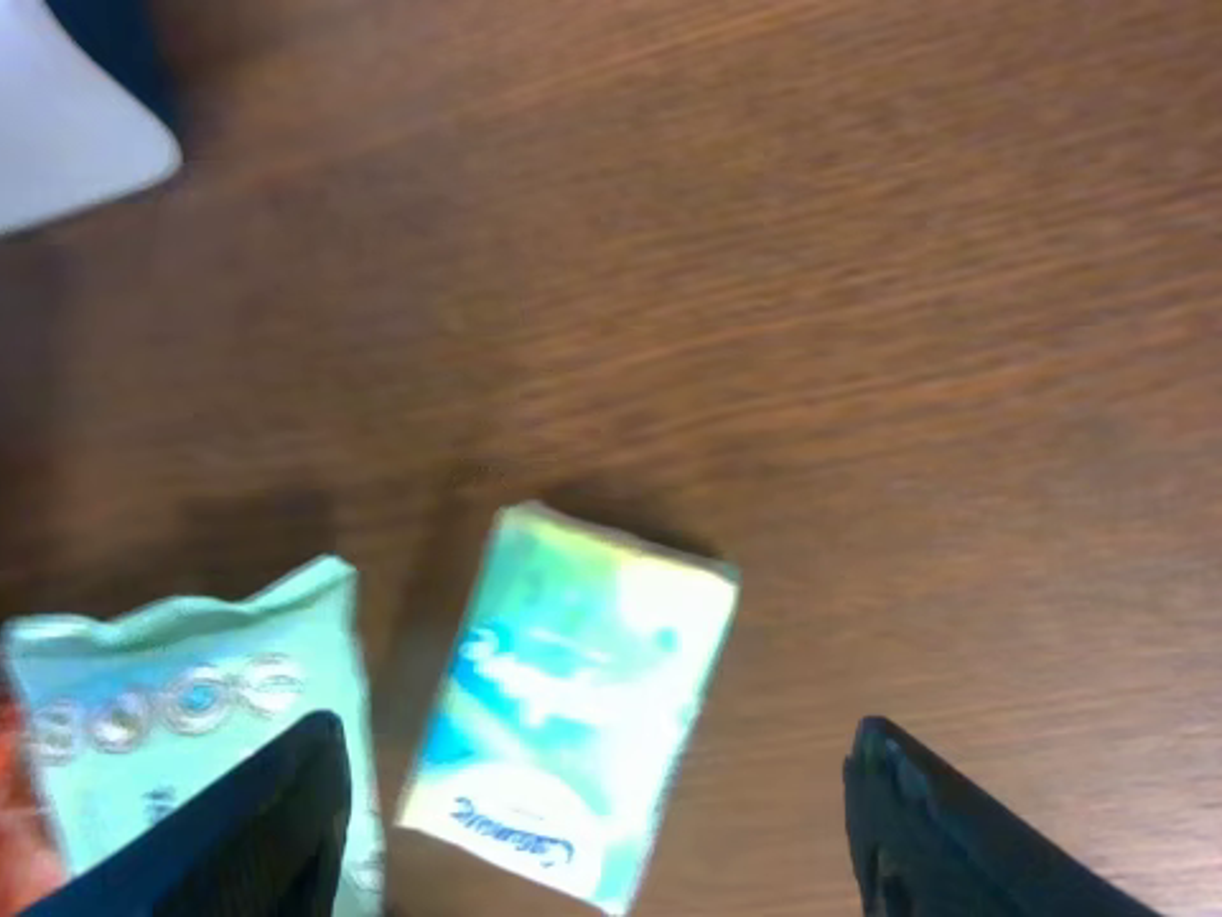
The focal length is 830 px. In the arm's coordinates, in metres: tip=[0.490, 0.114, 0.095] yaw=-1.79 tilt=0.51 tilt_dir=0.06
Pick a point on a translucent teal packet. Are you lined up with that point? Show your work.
Translucent teal packet: at (169, 689)
Where the gripper would land: (648, 653)
Gap right in the picture ≈ -0.100 m
Gap up in the picture ≈ -0.009 m
Picture right, in the arm's axes = (cos(yaw), sin(yaw)) = (cos(-1.79), sin(-1.79)) = (-0.217, -0.976)
Picture up, in the arm's axes = (-sin(yaw), cos(yaw)) = (0.976, -0.217)
Move = gap right · picture right + gap up · picture up = -0.100 · (-0.217, -0.976) + (-0.009) · (0.976, -0.217) = (0.013, 0.100) m
Target = tip + move = (0.490, 0.114) + (0.013, 0.100) = (0.503, 0.214) m
Length of the move = √(0.013² + 0.100²) = 0.101 m
Lined up (within 0.02 m)? 0.101 ≥ 0.02, so no
